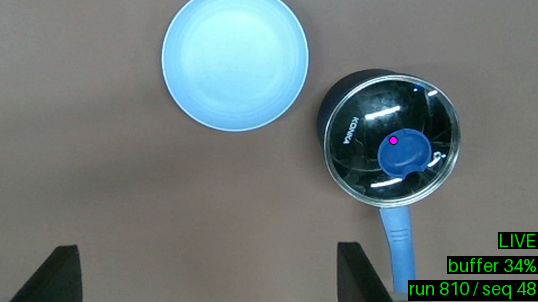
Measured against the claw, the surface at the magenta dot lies right.
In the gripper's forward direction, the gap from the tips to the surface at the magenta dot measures 0.326 m.
